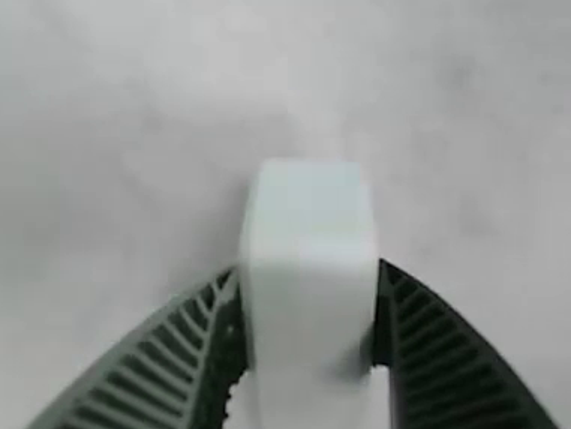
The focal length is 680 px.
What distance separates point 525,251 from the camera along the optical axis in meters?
0.151

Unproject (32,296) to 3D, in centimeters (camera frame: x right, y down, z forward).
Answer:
(-5.8, 1.9, 16.1)

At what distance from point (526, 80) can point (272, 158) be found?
5.5 centimetres

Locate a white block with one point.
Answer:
[309,236]

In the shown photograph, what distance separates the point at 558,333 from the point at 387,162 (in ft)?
0.196

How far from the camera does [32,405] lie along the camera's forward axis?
175 mm

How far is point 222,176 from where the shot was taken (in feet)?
0.480

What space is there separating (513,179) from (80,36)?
0.095 m

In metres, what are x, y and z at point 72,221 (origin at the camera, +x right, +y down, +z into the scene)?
(-0.047, 0.001, 0.152)

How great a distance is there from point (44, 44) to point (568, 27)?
105 mm

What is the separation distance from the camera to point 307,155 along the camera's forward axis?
14.4cm

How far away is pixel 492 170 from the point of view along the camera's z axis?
143 mm

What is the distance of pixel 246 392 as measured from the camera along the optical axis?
171 mm

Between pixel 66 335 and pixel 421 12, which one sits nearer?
pixel 421 12

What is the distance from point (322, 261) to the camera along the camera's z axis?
107 mm

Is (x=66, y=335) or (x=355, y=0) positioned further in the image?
(x=66, y=335)

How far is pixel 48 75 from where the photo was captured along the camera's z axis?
0.454ft
